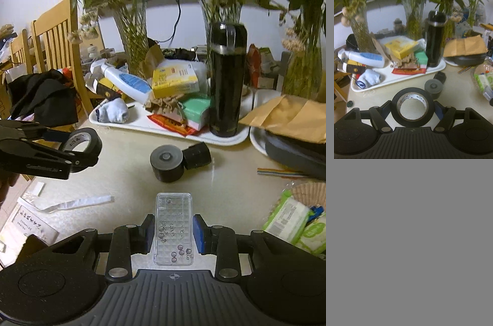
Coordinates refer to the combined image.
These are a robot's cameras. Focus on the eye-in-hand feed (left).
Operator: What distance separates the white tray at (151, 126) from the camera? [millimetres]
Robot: 440 millimetres
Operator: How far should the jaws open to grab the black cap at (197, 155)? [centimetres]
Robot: 4.9 centimetres
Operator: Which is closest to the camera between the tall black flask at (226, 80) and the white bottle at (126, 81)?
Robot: the tall black flask
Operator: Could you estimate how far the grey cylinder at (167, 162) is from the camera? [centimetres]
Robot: 31.9 centimetres
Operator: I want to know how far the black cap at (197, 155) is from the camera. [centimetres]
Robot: 32.8 centimetres
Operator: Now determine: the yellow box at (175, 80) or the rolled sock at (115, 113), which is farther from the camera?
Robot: the rolled sock
